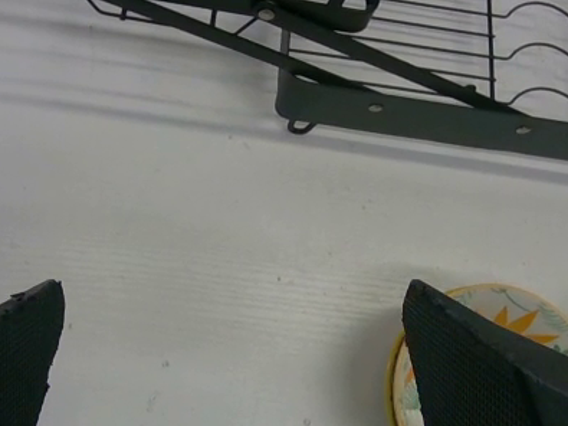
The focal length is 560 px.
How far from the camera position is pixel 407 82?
0.404m

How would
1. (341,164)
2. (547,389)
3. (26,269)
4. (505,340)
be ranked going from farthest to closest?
(341,164), (26,269), (505,340), (547,389)

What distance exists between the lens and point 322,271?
1.210 ft

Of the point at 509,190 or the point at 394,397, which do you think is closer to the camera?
the point at 394,397

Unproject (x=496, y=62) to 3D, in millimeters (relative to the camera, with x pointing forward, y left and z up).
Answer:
(421, -156, 111)

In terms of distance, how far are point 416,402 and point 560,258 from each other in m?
0.157

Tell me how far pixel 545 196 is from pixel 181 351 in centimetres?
28.0

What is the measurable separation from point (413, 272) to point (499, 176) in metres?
0.100

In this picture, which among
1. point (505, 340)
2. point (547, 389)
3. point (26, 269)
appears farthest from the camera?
point (26, 269)

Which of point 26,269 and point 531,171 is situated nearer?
point 26,269

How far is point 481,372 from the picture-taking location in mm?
93

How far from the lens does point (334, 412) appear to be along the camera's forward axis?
1.136 feet

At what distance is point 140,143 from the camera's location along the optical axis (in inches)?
14.55

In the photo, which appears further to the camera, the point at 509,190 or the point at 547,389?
the point at 509,190

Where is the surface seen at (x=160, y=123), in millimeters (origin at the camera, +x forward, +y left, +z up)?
(376, 84, 60)

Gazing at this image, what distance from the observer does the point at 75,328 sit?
1.089ft

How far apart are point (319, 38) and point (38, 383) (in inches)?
8.39

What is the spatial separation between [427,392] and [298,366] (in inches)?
9.14

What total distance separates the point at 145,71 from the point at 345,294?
0.203 meters

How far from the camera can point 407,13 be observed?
0.421 metres

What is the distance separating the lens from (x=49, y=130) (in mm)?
361

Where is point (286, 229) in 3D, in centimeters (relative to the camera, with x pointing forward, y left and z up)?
(37.2, -0.1, -1.1)

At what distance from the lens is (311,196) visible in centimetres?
38.1
